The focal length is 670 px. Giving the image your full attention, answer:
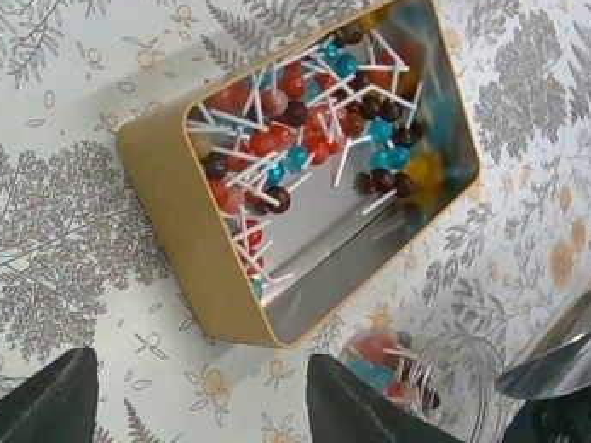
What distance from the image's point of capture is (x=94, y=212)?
0.28 m

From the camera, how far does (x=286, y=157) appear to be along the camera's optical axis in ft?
1.15

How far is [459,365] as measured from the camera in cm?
47.6

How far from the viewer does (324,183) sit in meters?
0.38

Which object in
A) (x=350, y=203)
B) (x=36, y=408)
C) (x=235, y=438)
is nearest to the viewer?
(x=36, y=408)

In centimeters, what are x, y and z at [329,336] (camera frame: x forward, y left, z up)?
(38.4, -1.9, -6.6)

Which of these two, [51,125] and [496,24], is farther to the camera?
[496,24]

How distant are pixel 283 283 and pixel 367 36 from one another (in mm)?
151

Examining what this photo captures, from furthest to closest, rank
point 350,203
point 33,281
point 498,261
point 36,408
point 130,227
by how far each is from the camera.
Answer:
point 498,261, point 350,203, point 130,227, point 33,281, point 36,408

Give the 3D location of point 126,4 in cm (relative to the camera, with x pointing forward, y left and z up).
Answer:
(30.1, 7.6, 9.7)

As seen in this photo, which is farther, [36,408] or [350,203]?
[350,203]

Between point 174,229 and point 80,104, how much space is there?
66mm

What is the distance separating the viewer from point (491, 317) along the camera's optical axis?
1.660 feet

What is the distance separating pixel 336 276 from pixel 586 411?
35.6 centimetres

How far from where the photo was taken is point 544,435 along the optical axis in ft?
1.82

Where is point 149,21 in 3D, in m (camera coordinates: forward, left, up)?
(0.309, 0.067, 0.092)

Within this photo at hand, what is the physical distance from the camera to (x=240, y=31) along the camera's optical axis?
34.9 centimetres

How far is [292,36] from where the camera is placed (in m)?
0.38

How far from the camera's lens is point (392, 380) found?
370 millimetres

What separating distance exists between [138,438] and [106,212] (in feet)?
0.34

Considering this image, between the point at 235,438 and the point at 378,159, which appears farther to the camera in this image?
the point at 378,159

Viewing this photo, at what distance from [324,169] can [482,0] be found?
0.22m

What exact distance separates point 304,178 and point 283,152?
0.141 ft
